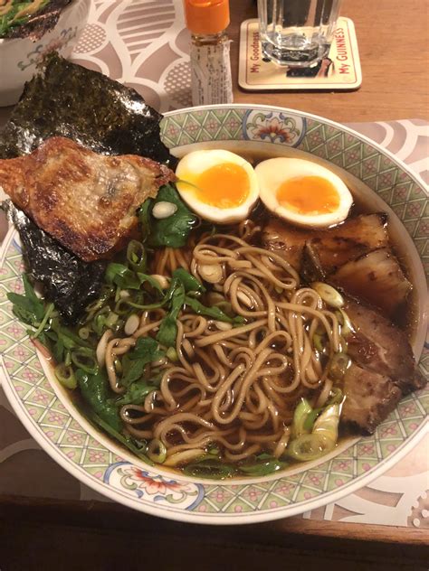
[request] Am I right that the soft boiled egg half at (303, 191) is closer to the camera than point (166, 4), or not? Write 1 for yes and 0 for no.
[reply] 1
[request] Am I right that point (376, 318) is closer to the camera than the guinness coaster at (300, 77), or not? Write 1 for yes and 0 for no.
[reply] 1
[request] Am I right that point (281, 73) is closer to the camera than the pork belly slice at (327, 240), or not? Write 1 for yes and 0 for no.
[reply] 0
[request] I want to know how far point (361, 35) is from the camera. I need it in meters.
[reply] approximately 0.579 meters
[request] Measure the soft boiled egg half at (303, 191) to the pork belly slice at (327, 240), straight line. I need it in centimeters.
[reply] approximately 3.9 centimeters
